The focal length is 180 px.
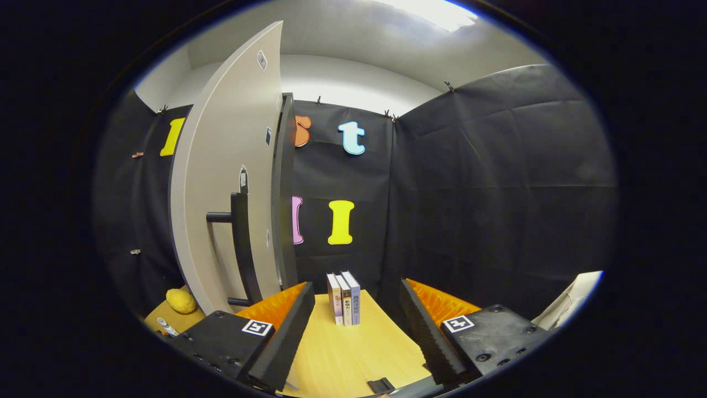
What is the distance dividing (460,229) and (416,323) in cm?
74.9

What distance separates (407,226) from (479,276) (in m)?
0.581

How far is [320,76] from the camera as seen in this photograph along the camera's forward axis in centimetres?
106.7

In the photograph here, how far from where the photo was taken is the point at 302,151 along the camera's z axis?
1023 millimetres

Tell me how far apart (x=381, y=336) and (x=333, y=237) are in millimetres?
744

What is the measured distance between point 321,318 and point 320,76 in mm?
1817

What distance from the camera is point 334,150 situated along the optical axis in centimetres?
110.7

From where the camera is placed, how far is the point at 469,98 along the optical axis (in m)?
0.580

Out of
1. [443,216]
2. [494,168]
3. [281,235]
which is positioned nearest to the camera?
[281,235]

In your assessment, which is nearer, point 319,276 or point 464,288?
point 464,288

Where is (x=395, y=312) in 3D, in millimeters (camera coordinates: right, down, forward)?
(300, 898, 1032)

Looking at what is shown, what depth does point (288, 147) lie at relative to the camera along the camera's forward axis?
0.516m

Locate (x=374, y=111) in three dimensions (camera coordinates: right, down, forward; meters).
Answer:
(0.165, -0.833, 1.251)

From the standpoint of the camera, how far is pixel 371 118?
48.01 inches

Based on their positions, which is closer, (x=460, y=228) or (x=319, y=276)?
(x=460, y=228)

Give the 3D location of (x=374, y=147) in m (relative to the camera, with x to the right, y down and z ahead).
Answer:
(0.148, -0.458, 1.221)

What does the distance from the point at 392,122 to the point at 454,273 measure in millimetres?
1288

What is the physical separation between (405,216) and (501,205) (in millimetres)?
637

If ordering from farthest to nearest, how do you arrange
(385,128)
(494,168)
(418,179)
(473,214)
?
(385,128) > (418,179) > (473,214) > (494,168)

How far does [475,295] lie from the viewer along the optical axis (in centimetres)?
53.5

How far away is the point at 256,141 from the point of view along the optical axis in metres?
0.281

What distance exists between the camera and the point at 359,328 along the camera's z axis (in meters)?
0.569
